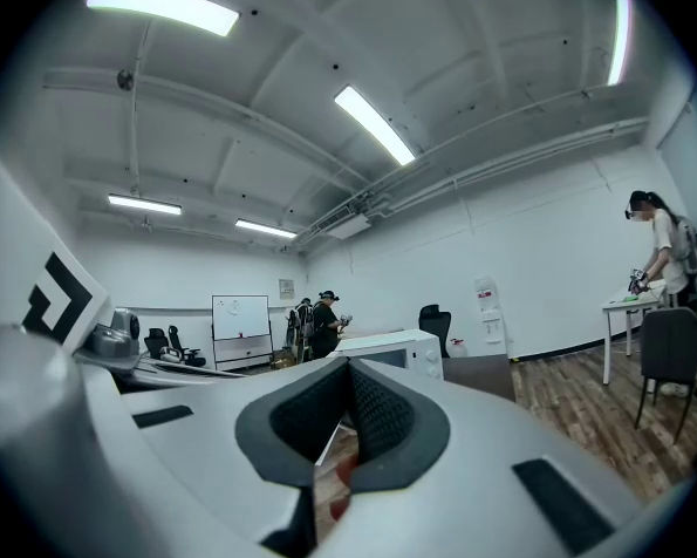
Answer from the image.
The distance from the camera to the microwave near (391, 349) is seventy-one centimetres.
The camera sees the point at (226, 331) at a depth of three hundred thirteen centimetres.
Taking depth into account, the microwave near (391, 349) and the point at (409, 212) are three hundred ten centimetres apart.
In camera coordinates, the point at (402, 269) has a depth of three hundred twenty-one centimetres.
